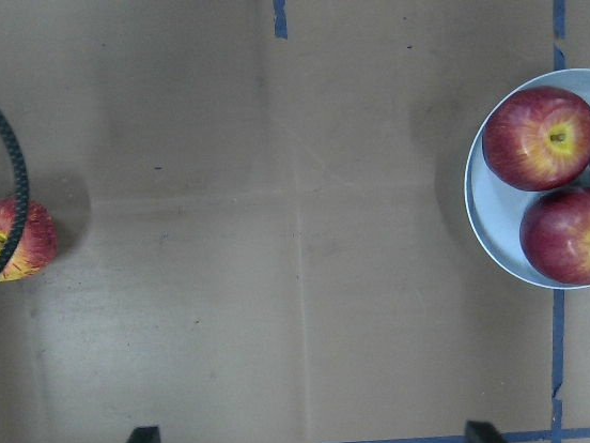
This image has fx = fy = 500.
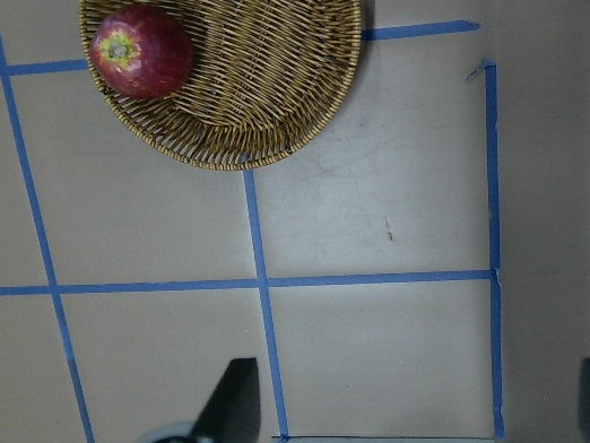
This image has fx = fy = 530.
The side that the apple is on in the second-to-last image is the right.
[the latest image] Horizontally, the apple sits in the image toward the left.
